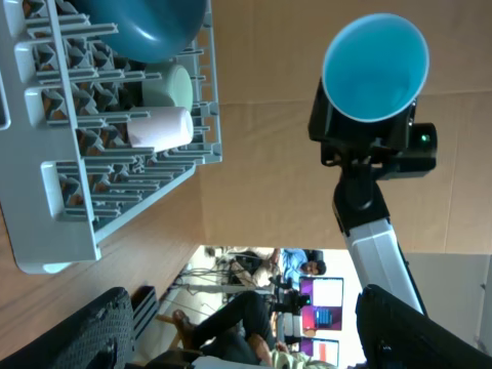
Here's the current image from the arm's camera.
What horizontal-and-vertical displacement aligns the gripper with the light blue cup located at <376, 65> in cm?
right: 11.0cm; up: 4.0cm
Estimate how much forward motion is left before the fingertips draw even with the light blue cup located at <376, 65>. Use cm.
22.3cm
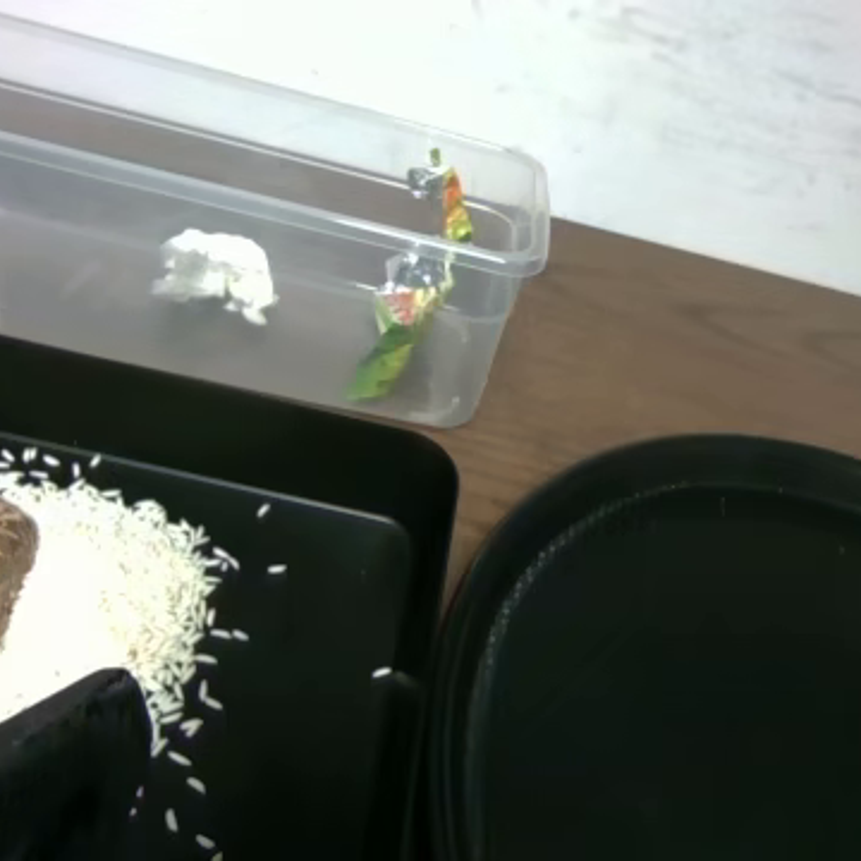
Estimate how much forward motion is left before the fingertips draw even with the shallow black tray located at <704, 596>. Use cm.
19.4cm
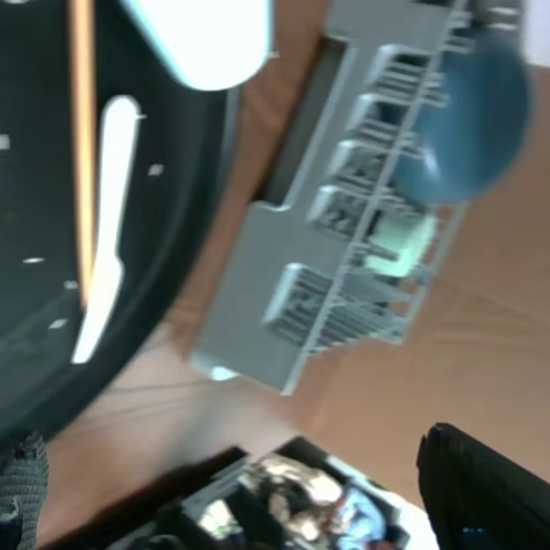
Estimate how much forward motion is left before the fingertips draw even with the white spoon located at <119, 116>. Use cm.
21.2cm
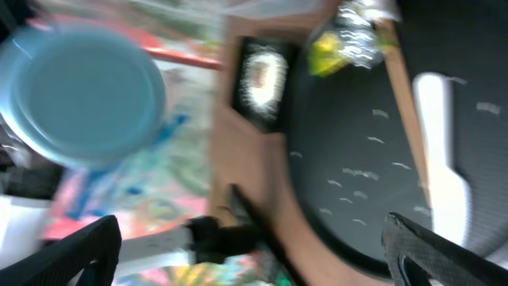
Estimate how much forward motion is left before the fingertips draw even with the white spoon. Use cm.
13.1cm
